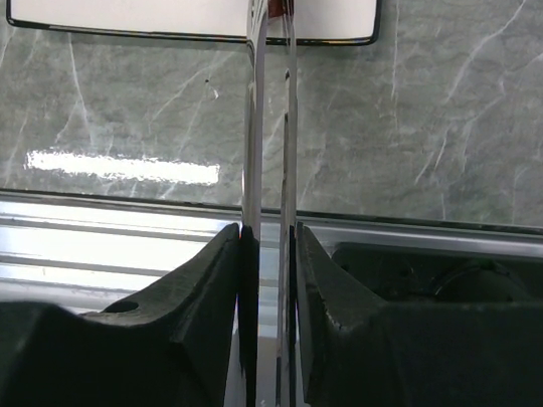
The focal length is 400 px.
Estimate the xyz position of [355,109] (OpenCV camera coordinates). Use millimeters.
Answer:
(54, -60, 249)

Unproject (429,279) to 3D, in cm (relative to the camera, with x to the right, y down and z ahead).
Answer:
(10.7, 5.2, 26.6)

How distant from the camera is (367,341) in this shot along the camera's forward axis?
38mm

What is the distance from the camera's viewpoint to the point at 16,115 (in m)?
0.264

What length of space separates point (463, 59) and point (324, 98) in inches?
3.49

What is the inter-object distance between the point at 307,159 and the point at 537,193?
0.154 metres

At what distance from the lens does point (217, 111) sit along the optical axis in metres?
0.255

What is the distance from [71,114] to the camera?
0.262 m

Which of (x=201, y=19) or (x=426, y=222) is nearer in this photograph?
(x=201, y=19)

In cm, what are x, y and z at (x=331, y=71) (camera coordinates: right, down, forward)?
(3.8, -8.3, 24.4)

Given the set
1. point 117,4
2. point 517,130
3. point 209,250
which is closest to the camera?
point 209,250

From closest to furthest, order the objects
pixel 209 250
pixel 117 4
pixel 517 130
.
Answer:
pixel 209 250 → pixel 117 4 → pixel 517 130

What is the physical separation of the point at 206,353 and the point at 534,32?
263 mm

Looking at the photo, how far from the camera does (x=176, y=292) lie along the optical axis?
0.087 metres

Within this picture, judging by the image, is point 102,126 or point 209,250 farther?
point 102,126

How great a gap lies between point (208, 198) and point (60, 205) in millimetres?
105

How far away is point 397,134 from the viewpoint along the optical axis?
0.252 meters

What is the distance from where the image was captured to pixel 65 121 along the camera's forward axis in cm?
26.3

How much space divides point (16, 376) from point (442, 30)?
26.5 centimetres

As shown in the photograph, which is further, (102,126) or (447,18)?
(102,126)

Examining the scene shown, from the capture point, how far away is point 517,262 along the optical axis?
10.27 inches

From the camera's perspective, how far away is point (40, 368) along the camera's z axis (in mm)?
36

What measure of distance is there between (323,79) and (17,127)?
0.207m
